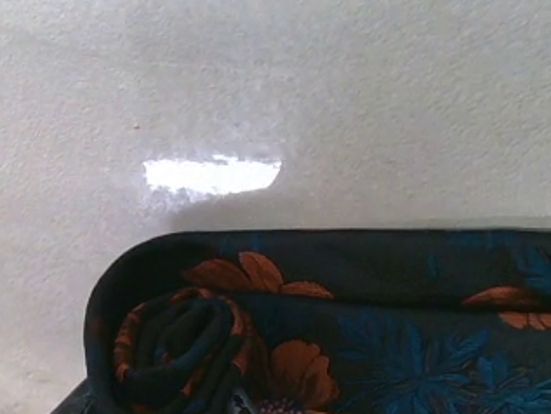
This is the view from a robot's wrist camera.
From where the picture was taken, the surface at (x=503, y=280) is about 14.9 cm away.
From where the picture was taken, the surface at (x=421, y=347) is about 15.3 cm away.
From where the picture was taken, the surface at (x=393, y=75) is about 15.1 cm away.
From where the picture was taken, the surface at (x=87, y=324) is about 13.6 cm away.
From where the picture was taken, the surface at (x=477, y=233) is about 15.2 cm away.
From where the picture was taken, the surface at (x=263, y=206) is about 16.6 cm away.
